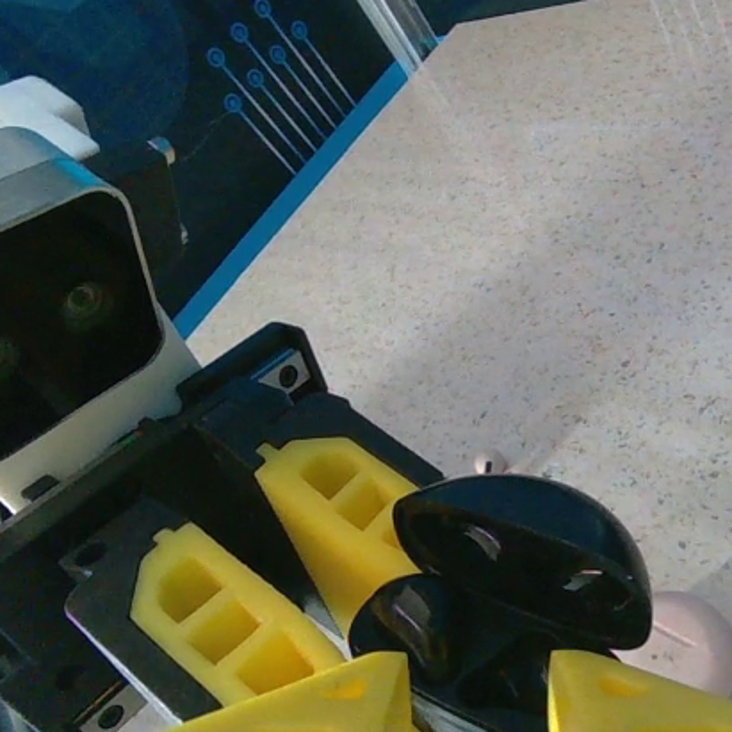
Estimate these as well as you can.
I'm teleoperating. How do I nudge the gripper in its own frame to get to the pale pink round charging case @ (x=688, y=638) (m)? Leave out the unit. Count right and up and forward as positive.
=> (0.078, -0.109, 0.125)
